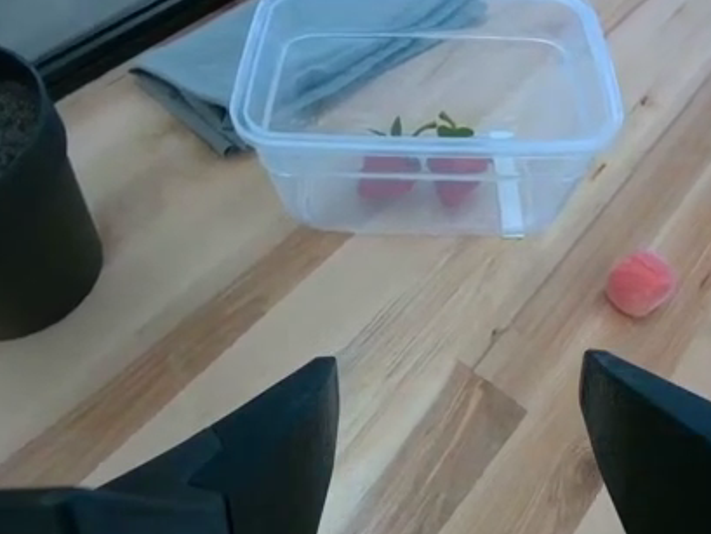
The point at (x=139, y=409) has a depth from the camera of 10.6 inches.
Of the point at (x=39, y=23) and the point at (x=465, y=25), the lower depth value goes to the point at (x=465, y=25).
Seen from the camera, the point at (x=19, y=113) lies at a depth of 10.2 inches.
Of the pair the point at (x=480, y=141) and the point at (x=357, y=190), the one farther out is the point at (x=357, y=190).
The point at (x=445, y=183) appears at a camera distance of 10.2 inches.
From the point at (x=19, y=113) to the point at (x=139, y=409) it is 5.6 inches.
